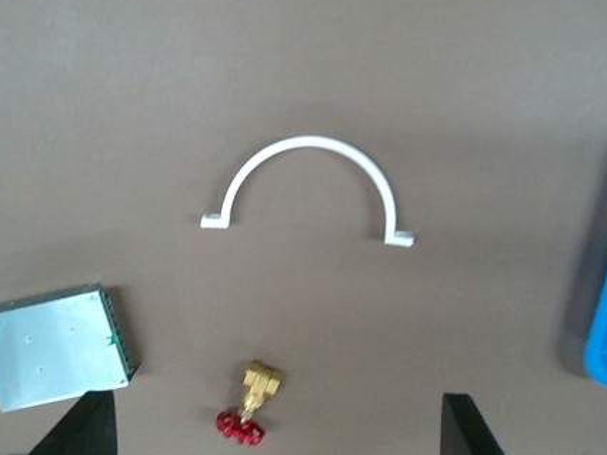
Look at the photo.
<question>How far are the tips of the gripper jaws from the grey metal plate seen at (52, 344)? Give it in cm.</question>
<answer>43.0 cm.</answer>
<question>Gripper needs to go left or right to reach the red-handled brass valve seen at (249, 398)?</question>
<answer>Left.</answer>
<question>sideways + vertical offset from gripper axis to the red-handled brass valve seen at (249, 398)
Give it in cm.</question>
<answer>Left 5.4 cm, down 15.4 cm.</answer>
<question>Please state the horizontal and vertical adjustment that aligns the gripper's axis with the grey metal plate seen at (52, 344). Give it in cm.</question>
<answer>Left 23.6 cm, down 9.1 cm.</answer>
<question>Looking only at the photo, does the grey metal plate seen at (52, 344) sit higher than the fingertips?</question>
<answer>Yes.</answer>
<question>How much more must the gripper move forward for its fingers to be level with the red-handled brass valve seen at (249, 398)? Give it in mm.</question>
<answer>372 mm.</answer>
